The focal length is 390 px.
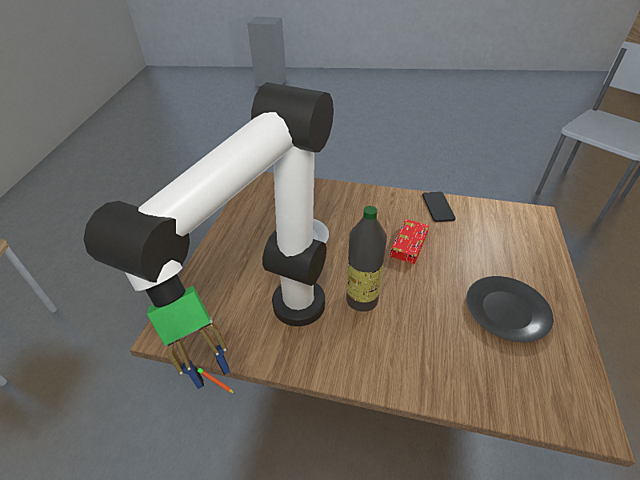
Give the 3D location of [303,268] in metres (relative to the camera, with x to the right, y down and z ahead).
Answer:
(-0.036, 0.063, 0.871)

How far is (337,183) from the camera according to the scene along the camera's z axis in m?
1.476

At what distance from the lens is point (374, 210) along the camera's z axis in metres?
0.861

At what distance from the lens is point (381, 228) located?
2.923 ft

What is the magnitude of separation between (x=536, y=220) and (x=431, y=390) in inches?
29.45

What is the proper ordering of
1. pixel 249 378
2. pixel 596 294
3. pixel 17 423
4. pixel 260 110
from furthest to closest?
1. pixel 596 294
2. pixel 17 423
3. pixel 249 378
4. pixel 260 110

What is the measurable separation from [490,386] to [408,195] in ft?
2.379

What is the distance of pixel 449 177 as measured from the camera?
2.735 meters

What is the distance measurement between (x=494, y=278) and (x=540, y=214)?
39.5cm

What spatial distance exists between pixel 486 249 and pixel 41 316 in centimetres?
203.5

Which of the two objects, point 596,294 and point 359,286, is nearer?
point 359,286

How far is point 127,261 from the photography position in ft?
1.941

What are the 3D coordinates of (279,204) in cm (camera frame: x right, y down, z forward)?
(-8.4, -7.4, 81.1)

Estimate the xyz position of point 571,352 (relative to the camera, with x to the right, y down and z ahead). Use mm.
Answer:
(608, 271, 947)

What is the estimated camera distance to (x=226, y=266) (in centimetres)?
117.3

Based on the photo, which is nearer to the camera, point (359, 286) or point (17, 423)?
point (359, 286)

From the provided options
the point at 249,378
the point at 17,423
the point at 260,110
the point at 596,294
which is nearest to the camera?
the point at 260,110

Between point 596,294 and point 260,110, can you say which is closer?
point 260,110

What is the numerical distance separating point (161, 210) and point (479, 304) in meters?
0.829

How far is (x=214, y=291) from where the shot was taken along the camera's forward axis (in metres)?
1.102

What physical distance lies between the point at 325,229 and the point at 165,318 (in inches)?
27.15

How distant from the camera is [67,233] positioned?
7.752 ft

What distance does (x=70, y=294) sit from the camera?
2.017 metres
